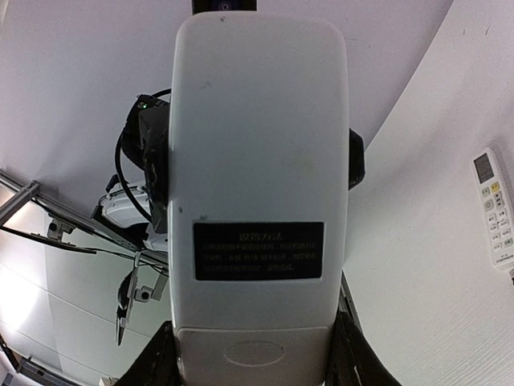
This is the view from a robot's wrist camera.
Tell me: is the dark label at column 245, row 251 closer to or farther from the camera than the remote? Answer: Closer
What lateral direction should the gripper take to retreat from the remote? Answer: Left
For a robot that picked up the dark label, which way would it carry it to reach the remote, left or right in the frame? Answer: Right
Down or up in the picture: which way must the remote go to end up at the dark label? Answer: Down
